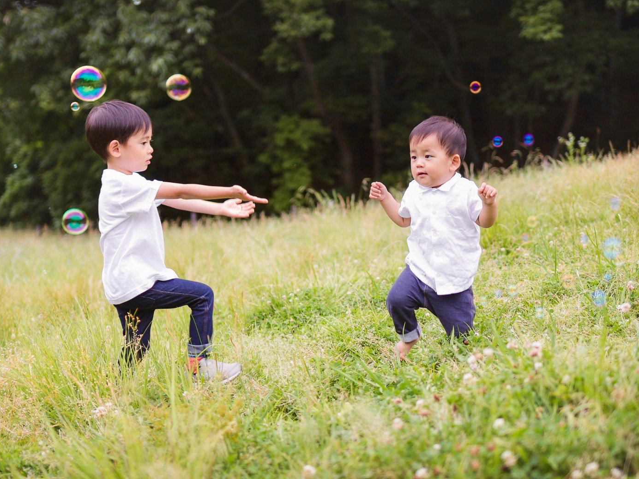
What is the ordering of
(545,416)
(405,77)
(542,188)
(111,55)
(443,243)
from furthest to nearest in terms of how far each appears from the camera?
(405,77)
(111,55)
(542,188)
(443,243)
(545,416)

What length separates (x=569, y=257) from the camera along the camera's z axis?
3.95 m

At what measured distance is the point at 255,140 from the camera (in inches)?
682

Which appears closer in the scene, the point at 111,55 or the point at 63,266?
the point at 63,266

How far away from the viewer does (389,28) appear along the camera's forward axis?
1544 cm

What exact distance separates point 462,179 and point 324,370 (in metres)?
1.29

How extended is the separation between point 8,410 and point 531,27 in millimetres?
12509

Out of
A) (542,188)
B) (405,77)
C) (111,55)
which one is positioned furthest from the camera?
(405,77)

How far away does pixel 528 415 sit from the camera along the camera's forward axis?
1.92 metres

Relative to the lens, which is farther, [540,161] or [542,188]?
[540,161]

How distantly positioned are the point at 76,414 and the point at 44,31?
466 inches

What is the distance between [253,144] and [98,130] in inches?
594

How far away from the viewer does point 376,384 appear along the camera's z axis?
2.59 meters

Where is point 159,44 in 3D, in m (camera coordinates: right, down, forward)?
(-3.19, -3.91, 10.33)

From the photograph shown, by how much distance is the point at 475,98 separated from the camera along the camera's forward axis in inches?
695

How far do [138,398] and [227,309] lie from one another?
1592 mm

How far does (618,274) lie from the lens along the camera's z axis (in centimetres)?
336

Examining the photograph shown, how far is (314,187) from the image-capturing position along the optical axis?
52.1 feet

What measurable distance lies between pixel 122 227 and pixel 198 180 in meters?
15.0

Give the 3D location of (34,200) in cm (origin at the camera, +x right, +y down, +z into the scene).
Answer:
(-1068, -145, 1934)

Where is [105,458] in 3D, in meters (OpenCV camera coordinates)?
(-0.84, 0.87, 2.04)

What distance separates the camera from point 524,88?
47.4 feet

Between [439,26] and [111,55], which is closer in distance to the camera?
[111,55]
